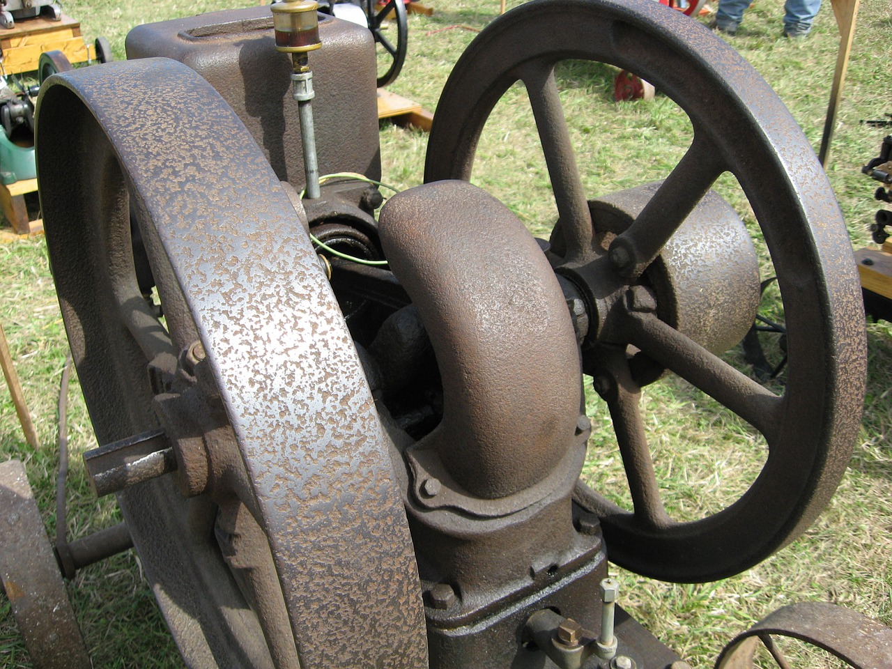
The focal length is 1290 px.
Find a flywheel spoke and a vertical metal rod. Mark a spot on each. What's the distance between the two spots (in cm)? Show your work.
Flywheel spoke: pixel (558, 157), depth ~ 118.0 cm
Vertical metal rod: pixel (306, 121), depth ~ 125.2 cm
Difference across the image ~ 24.2 cm
Depth difference = 125.2 - 118.0 = 7.2 cm
Total distance = sqrt(difference across the image**2 + depth difference**2) = sqrt(24.2**2 + 7.2**2) = 25.2 cm
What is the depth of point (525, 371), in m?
0.956
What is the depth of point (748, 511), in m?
1.050
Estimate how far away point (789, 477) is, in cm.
100.5
